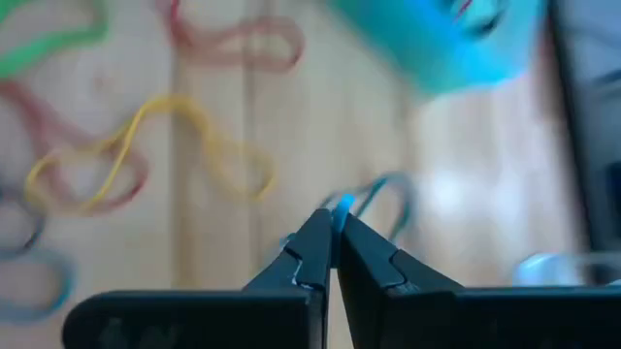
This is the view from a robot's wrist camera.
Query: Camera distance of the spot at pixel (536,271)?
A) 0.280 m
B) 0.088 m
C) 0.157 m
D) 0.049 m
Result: A)
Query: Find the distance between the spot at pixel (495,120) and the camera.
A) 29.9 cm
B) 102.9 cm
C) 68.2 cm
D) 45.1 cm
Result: A)
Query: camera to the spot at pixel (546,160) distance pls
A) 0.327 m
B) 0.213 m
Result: A)
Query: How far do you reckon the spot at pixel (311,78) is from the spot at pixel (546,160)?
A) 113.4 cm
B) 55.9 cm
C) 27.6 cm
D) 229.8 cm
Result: C)
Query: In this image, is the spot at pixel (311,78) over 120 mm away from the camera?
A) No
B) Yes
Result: B)
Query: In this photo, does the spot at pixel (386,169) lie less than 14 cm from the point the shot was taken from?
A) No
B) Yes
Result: A)
